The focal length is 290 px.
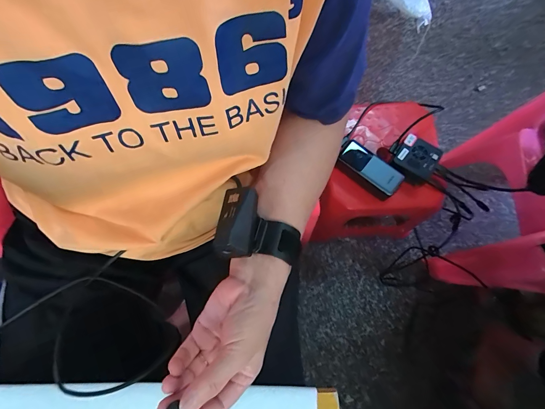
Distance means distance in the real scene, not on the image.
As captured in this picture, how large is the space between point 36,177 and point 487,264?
917 mm

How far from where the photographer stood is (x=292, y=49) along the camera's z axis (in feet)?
0.73

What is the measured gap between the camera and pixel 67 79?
189mm

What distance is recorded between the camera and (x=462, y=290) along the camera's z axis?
0.89 metres

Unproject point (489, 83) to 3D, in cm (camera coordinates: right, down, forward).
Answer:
(115.0, -64.4, 154.4)

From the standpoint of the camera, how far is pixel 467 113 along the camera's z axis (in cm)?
136.7

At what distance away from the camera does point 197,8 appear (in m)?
0.17

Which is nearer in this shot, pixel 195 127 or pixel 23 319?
pixel 195 127

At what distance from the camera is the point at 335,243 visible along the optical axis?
951mm

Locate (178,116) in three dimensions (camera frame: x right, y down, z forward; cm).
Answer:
(-7.5, -7.0, 23.2)

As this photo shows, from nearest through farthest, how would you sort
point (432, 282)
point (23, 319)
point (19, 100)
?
point (19, 100), point (23, 319), point (432, 282)

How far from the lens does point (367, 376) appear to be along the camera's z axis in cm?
85.0

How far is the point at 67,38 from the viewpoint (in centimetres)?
17.0

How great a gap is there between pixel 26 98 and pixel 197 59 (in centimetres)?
11.3

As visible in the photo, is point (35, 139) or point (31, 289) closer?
point (35, 139)

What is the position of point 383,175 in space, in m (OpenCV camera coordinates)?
(0.237, -0.062, 0.622)

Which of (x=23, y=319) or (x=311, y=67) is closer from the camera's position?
(x=311, y=67)

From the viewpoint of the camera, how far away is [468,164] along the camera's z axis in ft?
3.52

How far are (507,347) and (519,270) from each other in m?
0.27

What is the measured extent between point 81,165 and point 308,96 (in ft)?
0.70

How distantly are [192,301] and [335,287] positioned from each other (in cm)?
57.0

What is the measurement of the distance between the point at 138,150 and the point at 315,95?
172 millimetres

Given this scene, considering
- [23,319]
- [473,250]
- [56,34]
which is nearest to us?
[56,34]
